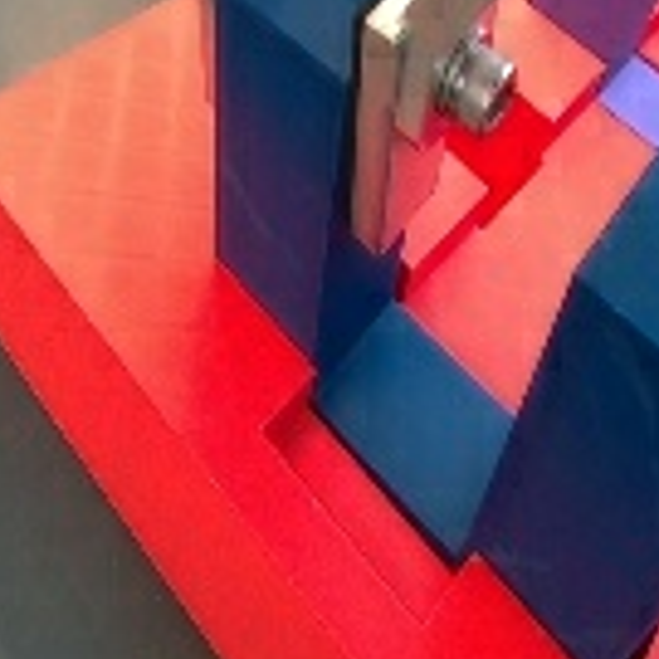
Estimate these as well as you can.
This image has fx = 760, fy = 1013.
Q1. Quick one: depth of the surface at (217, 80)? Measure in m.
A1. 0.139 metres

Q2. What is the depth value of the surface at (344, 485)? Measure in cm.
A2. 16.0 centimetres

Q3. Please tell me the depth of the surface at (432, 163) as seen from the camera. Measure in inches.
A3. 5.4 inches

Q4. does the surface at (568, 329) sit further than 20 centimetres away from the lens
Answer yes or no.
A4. No

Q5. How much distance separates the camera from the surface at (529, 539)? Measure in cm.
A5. 13.5 centimetres

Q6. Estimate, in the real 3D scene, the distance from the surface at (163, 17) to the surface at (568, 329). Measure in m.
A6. 0.141 metres

